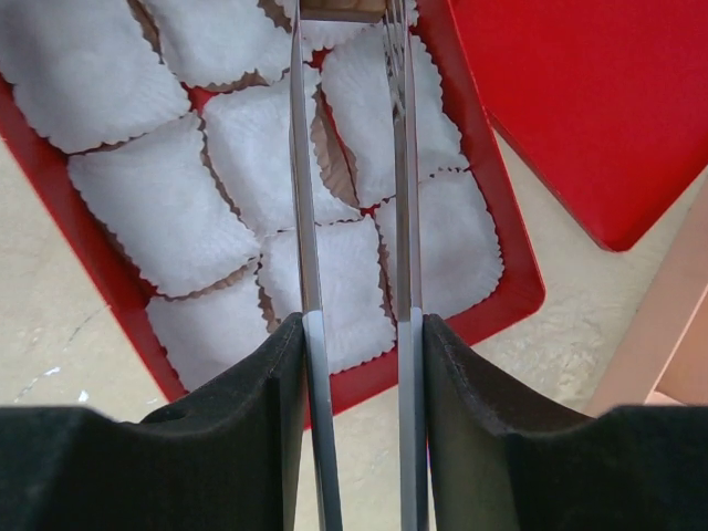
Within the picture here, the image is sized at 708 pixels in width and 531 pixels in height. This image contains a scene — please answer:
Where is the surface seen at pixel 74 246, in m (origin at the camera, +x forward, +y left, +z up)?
(0.204, 0.117, 0.008)

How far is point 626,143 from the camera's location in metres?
0.315

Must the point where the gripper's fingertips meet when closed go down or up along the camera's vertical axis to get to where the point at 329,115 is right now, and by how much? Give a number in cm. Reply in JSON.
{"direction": "up", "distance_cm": 9.6}

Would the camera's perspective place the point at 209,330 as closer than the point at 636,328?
Yes

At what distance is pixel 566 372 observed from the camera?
1.128 ft

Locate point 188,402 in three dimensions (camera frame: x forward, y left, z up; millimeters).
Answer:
(82, 28, -23)

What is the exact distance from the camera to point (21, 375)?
0.269 metres

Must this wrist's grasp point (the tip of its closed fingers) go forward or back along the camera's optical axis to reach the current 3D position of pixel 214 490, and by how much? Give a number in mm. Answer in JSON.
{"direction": "back", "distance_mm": 93}

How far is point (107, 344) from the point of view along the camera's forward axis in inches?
10.85

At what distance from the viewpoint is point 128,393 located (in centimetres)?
28.3

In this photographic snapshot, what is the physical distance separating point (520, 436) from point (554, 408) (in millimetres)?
33

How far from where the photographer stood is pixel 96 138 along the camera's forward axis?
23.8 cm

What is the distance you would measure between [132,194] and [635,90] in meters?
0.315

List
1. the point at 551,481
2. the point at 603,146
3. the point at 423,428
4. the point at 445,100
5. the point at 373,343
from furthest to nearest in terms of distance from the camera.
the point at 603,146 → the point at 373,343 → the point at 445,100 → the point at 423,428 → the point at 551,481

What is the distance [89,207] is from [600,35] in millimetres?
313

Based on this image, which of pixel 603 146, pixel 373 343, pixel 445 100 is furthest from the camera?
pixel 603 146

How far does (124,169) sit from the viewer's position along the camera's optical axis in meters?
0.250

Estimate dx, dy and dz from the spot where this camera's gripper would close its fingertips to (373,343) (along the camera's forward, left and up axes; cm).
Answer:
(13.8, -0.8, -2.9)

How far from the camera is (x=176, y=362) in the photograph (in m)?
0.262

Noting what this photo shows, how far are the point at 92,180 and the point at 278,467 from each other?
0.211 m

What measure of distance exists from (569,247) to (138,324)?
270mm

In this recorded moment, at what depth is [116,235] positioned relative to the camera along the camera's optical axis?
245 mm

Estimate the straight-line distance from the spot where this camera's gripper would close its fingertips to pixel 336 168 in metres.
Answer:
0.135

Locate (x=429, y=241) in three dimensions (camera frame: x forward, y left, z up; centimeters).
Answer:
(28.7, -4.6, 1.4)

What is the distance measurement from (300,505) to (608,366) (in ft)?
0.801

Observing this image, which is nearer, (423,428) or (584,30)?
(423,428)

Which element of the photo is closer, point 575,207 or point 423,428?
point 423,428
